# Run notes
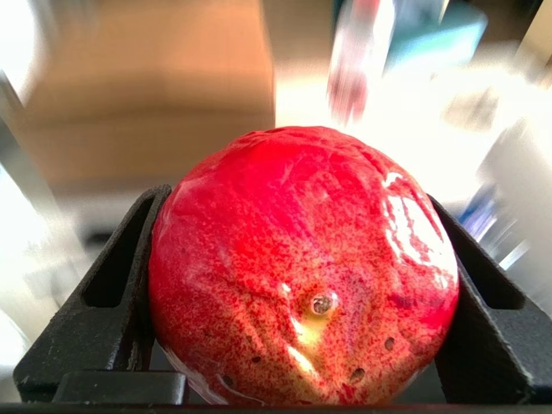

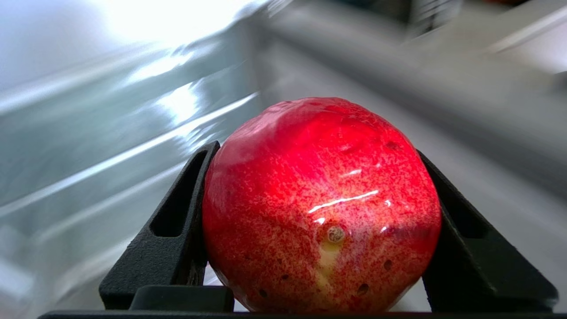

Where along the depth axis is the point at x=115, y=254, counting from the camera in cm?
roughly 52.7 centimeters
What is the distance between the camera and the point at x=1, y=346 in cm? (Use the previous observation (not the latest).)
roughly 33.6 centimeters
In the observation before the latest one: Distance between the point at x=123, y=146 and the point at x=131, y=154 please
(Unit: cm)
roughly 1.5 centimeters
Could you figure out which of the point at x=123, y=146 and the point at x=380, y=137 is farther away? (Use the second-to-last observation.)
the point at x=380, y=137
